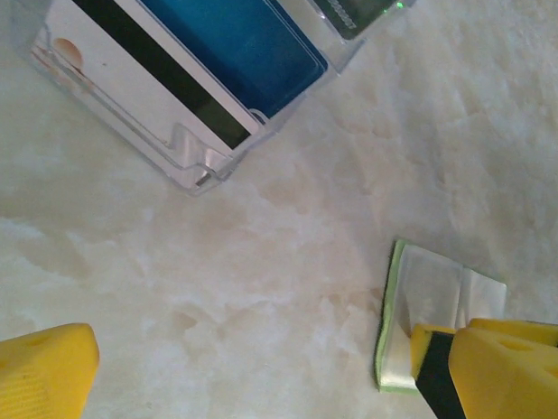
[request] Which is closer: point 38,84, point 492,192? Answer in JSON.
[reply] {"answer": "point 38,84"}
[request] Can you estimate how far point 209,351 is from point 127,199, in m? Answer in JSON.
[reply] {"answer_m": 0.087}
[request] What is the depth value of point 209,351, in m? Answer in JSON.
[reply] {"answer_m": 0.179}
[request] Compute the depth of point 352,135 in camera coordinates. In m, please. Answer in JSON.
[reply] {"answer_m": 0.243}
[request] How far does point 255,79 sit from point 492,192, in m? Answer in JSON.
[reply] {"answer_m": 0.286}
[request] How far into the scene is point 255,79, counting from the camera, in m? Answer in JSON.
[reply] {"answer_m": 0.137}
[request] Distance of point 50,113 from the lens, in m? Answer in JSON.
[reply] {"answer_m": 0.150}
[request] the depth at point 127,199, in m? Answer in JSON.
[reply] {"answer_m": 0.164}
